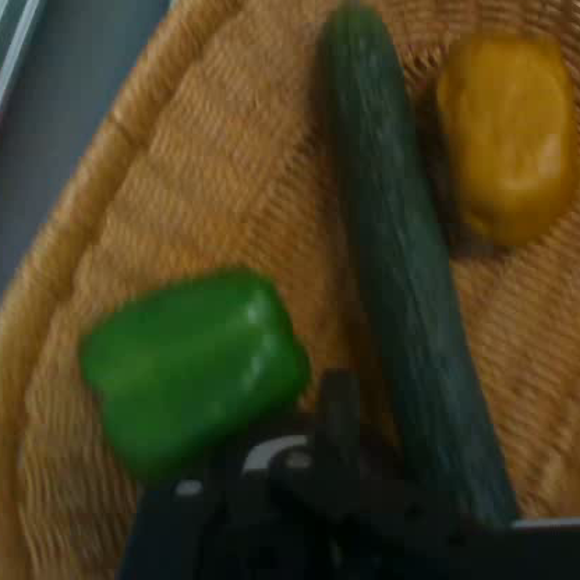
Give your best guess for how wide the green pepper is.
1: 0.05 m 2: 0.12 m 3: 0.19 m 4: 0.08 m
-> 4
Determine the distance from the orange-yellow fruit located at (510,133) to the cucumber located at (403,261).
1: 0.03 m 2: 0.06 m
-> 2
